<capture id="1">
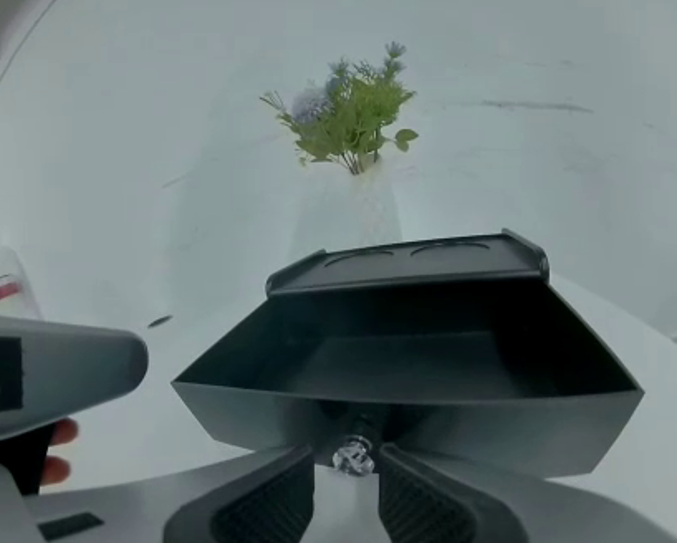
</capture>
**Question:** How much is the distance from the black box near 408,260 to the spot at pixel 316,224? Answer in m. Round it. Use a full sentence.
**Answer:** Measured in 3D, the distance from the black box near 408,260 to the spot at pixel 316,224 is 0.30 meters.

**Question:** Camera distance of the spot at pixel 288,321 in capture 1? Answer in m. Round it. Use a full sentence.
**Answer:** The z-distance from the camera to the spot at pixel 288,321 in capture 1 is 0.22 meters.

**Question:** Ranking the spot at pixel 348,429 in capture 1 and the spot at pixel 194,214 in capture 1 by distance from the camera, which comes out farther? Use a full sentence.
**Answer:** Of the spot at pixel 348,429 in capture 1 and the spot at pixel 194,214 in capture 1, the more remote from the camera is the spot at pixel 194,214 in capture 1.

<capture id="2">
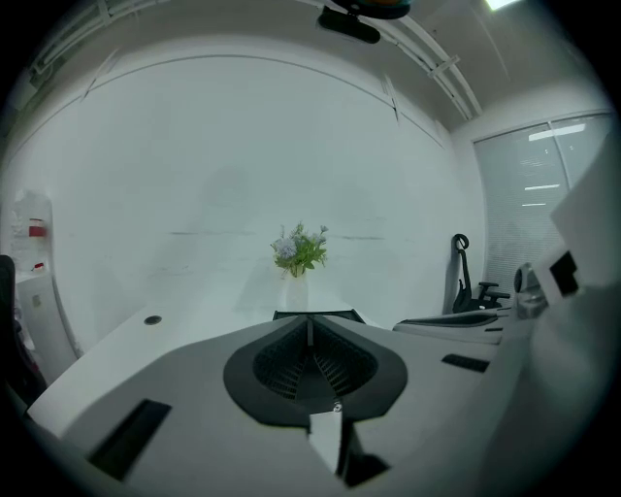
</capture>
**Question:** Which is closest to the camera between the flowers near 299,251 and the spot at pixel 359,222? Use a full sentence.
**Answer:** From the camera's viewpoint, the closer of the flowers near 299,251 and the spot at pixel 359,222 is the flowers near 299,251.

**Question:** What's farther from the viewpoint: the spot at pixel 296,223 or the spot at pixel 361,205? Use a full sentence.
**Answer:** Ranking the spot at pixel 296,223 and the spot at pixel 361,205 by depth, the farther comes out as the spot at pixel 361,205.

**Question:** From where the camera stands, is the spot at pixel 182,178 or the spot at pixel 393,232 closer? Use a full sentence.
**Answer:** Of the spot at pixel 393,232 and the spot at pixel 182,178, the one nearer the lens is the spot at pixel 182,178.

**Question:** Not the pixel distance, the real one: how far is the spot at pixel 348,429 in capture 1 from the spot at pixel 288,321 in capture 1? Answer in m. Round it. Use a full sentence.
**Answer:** The spot at pixel 348,429 in capture 1 and the spot at pixel 288,321 in capture 1 sit about 0.13 meters from each other.

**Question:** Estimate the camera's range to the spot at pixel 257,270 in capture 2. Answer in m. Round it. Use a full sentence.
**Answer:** The spot at pixel 257,270 in capture 2 appears at a camera distance of 0.51 meters.

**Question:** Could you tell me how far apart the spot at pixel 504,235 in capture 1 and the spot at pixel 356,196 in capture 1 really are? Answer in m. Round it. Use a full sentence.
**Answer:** Measured point to point, the spot at pixel 504,235 in capture 1 and the spot at pixel 356,196 in capture 1 are 0.18 meters apart.

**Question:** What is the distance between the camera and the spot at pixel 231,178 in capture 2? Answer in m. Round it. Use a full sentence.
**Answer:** The spot at pixel 231,178 in capture 2 appears at a camera distance of 0.46 meters.

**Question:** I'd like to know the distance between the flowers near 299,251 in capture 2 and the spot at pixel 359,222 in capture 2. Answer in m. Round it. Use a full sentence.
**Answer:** The real-world distance between the flowers near 299,251 in capture 2 and the spot at pixel 359,222 in capture 2 is approximately 0.41 meters.

